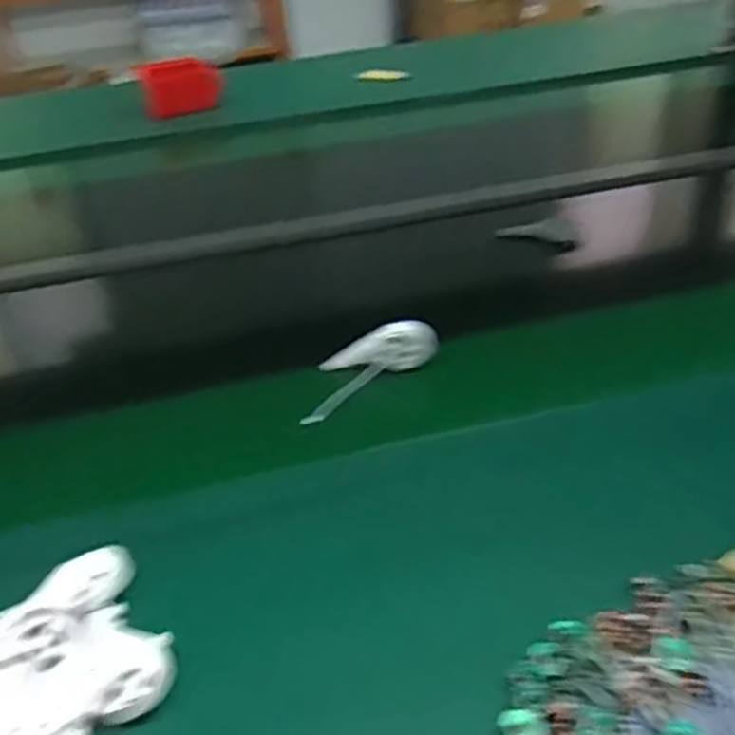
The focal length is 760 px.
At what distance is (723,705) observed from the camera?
380 millimetres

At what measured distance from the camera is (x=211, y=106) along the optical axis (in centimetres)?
141.0

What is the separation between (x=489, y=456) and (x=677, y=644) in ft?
0.811

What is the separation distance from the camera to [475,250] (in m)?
1.249

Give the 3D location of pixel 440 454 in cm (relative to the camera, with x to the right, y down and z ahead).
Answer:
(6.0, 7.1, 62.1)

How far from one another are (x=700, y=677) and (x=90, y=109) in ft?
4.973

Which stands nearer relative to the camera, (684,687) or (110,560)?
(684,687)

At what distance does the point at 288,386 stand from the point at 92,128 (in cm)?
110.9

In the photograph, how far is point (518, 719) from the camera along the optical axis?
404 mm

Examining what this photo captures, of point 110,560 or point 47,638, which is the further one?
point 110,560

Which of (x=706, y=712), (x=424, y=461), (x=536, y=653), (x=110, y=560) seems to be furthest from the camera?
(x=424, y=461)

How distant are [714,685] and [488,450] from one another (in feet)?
0.886

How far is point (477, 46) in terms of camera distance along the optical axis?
1.784 metres

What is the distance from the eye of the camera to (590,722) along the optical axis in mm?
396

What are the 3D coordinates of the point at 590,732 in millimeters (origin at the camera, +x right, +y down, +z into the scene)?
(116, 189, 392)

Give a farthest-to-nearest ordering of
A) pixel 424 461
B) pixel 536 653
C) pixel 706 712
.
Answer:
pixel 424 461 > pixel 536 653 > pixel 706 712

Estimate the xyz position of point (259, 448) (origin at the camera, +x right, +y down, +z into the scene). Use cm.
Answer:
(-10.3, 7.8, 72.5)

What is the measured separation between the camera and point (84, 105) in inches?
59.36

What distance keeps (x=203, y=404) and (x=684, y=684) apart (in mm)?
486

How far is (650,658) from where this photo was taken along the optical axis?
1.304 feet

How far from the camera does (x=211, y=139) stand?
1.425m

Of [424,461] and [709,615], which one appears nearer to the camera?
[709,615]

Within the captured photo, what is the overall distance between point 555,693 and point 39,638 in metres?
0.306
